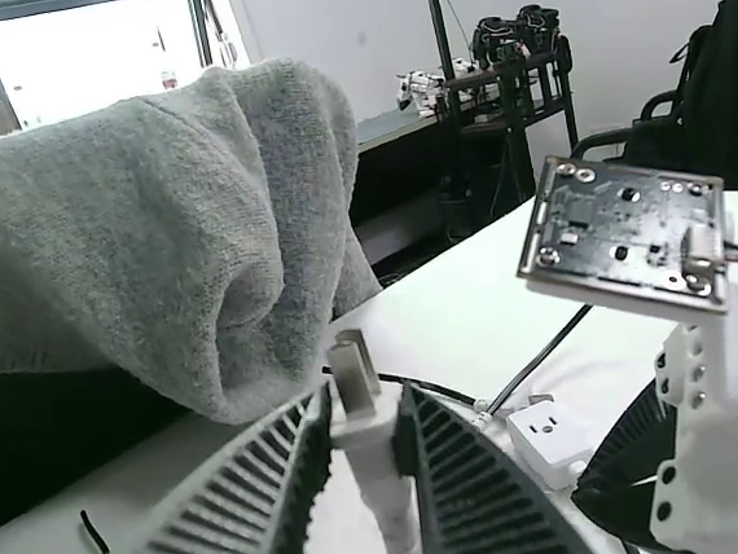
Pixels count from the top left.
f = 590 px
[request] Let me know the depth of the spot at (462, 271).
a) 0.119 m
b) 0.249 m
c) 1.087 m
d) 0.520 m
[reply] d
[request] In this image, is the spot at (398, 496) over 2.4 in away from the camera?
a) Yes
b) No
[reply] a
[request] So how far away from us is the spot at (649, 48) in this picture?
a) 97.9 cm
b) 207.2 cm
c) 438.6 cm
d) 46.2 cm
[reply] b
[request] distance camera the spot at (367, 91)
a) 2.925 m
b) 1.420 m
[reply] a
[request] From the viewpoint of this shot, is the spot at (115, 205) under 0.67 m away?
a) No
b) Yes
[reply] b
